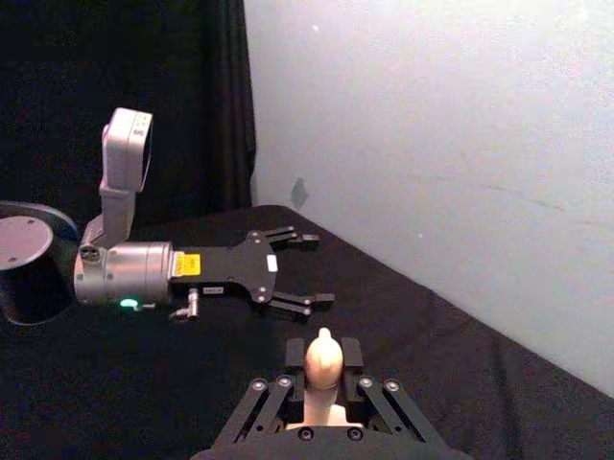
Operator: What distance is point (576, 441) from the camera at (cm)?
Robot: around 34.1 cm
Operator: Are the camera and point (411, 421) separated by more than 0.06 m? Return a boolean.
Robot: true
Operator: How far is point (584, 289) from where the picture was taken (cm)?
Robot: around 39.4 cm
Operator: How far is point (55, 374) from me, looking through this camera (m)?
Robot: around 0.395 m
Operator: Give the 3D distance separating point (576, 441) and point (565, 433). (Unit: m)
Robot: around 0.009 m
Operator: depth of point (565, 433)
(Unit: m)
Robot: around 0.348 m
